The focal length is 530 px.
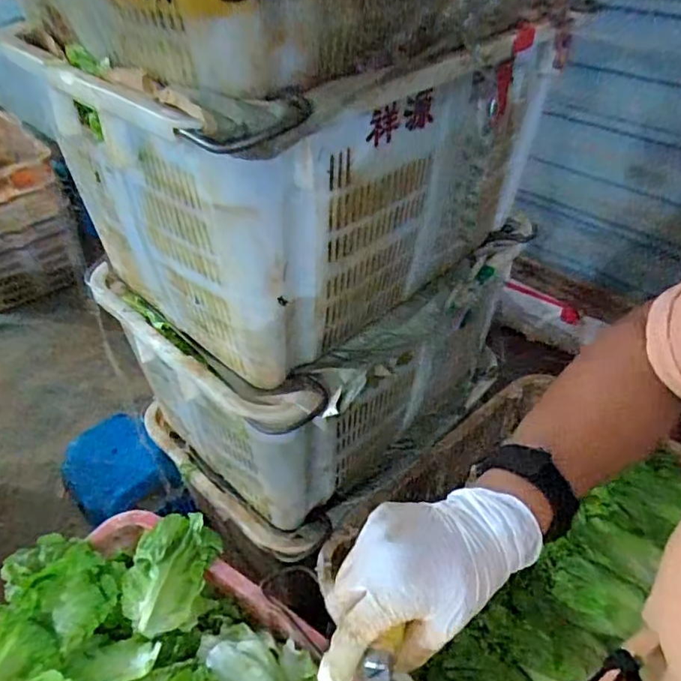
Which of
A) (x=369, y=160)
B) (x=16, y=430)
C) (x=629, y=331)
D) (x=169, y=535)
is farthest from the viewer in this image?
(x=16, y=430)

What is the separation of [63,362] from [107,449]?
2.662 feet

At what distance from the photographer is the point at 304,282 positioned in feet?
1.920

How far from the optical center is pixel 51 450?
5.048ft

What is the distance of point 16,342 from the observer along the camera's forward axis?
196.3 centimetres

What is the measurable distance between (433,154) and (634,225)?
70.9cm

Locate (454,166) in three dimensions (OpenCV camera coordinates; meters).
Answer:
(0.139, -0.212, 0.655)

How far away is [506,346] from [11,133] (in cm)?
213.7

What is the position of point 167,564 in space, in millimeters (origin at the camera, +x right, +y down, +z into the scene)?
(-261, 337, 791)

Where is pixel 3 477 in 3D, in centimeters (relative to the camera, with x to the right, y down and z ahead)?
(-93.7, 38.1, 145.7)

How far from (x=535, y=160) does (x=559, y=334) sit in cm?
88.6

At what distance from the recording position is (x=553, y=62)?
2.300 feet

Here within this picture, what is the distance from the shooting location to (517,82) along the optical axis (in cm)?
69.8

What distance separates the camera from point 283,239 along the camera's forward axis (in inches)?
20.92

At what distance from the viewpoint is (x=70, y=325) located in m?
2.004

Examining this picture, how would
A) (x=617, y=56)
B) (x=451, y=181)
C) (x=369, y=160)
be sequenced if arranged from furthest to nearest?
(x=617, y=56) → (x=451, y=181) → (x=369, y=160)

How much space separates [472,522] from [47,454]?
1.545m

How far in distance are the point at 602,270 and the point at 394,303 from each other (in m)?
0.686

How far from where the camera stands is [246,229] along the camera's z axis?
506mm

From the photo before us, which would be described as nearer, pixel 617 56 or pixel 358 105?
pixel 358 105

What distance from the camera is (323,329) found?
66.6cm

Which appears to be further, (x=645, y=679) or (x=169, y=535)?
(x=169, y=535)

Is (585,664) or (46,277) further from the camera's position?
(46,277)
